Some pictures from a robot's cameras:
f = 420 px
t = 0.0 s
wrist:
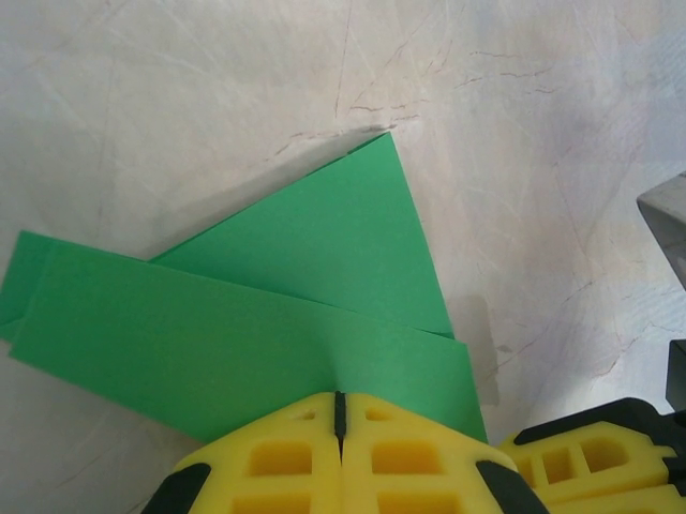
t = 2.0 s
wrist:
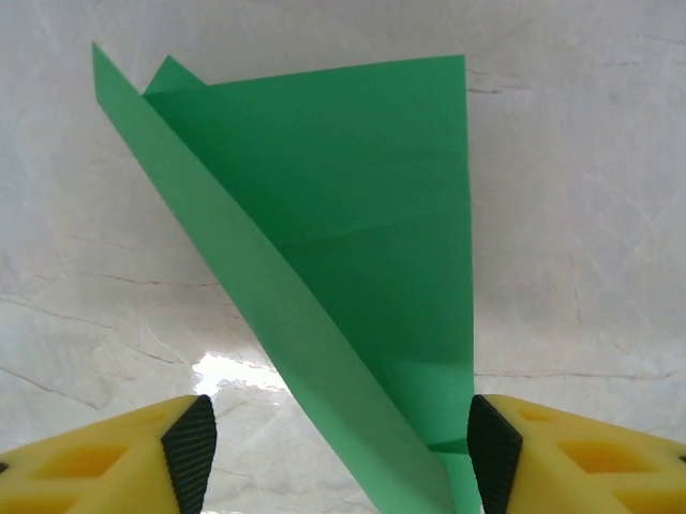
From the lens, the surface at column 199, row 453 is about 8.6 cm away.
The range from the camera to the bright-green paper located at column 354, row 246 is 11.2 cm.
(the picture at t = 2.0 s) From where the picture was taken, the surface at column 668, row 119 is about 11.0 cm away.
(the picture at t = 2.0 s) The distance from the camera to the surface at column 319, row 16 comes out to 10.3 cm.
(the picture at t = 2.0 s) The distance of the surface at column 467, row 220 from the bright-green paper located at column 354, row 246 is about 3.2 cm.
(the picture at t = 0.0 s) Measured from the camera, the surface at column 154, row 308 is 6.8 cm away.
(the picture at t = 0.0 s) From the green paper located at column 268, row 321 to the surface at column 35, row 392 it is 3.8 cm.
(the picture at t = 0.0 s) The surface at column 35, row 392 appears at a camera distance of 6.1 cm.
